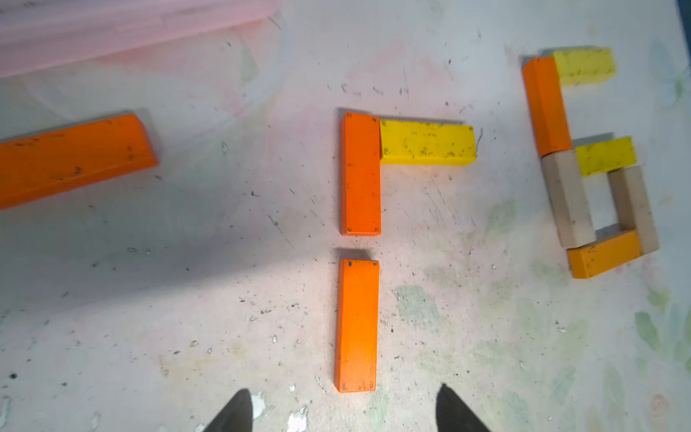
The distance from the camera to the yellow block at [427, 142] comes out to 23cm.
The point at [403, 172] sits 23cm from the camera.
Of the point at [589, 121] and the point at [115, 277], the lower depth value goes to the point at [115, 277].
The distance from the camera to the point at [626, 258] is 28cm.
Between the point at [493, 51] and the point at [299, 109], the one that lies farther from the camera is the point at [493, 51].
Along the camera's viewing axis, the point at [534, 99] is 28cm out.
